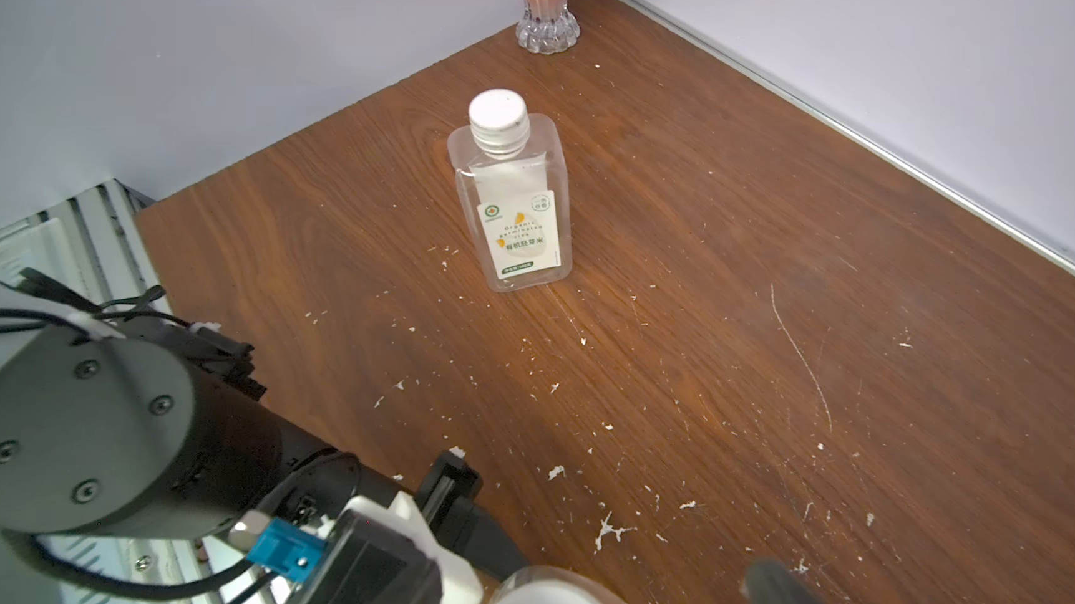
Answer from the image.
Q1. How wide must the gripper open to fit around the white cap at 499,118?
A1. Around 0.039 metres across.

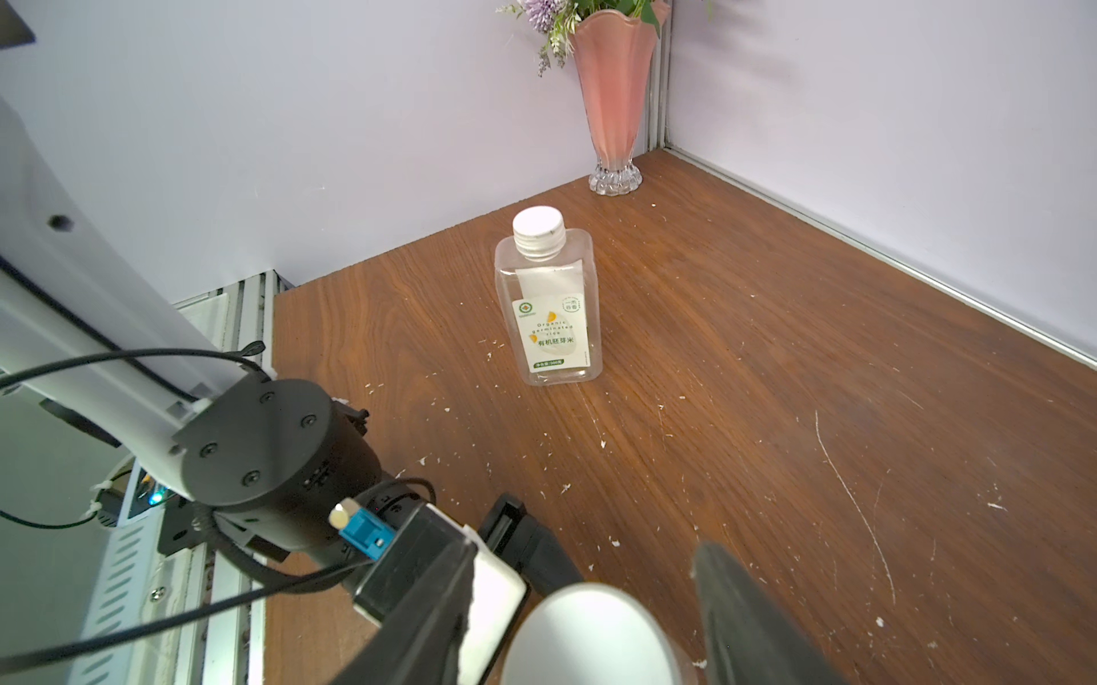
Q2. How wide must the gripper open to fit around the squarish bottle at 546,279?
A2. Around 0.081 metres across.

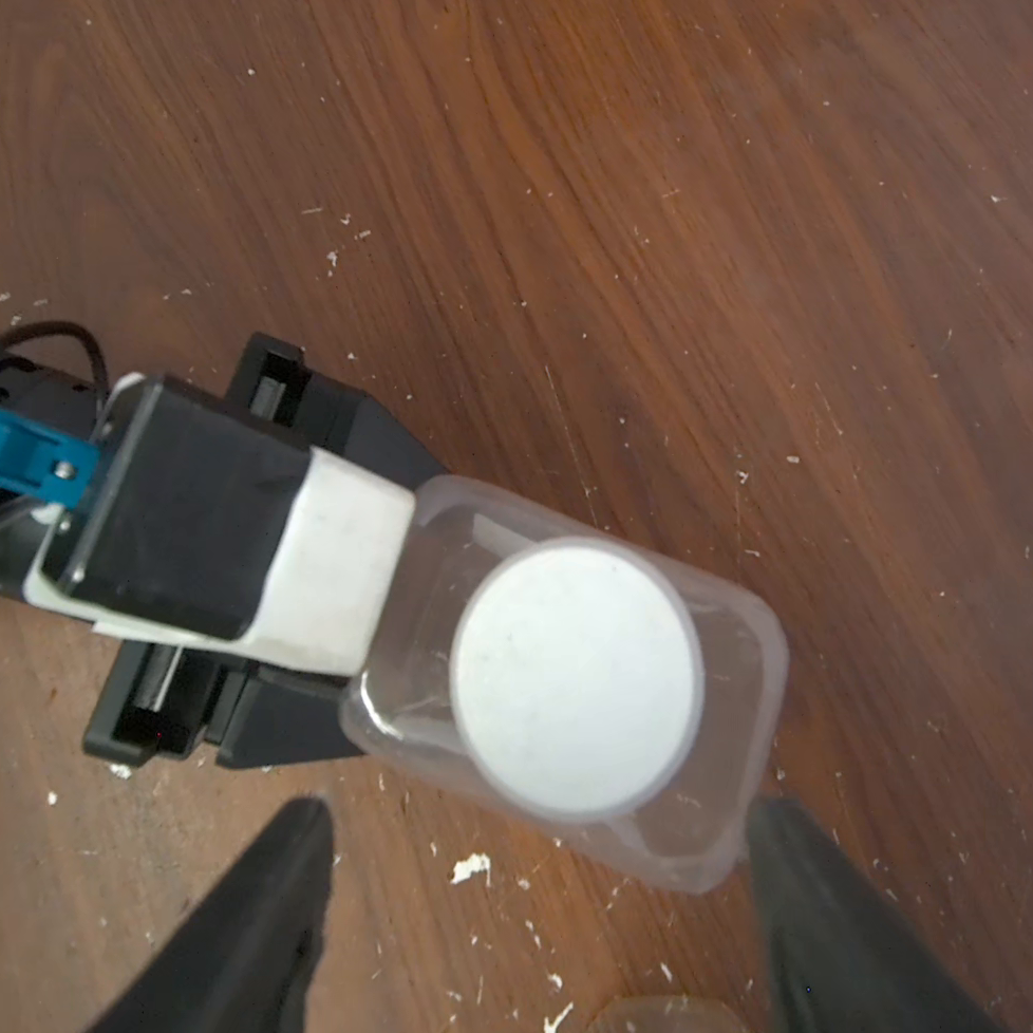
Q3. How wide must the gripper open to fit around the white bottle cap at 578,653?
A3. Around 0.040 metres across.

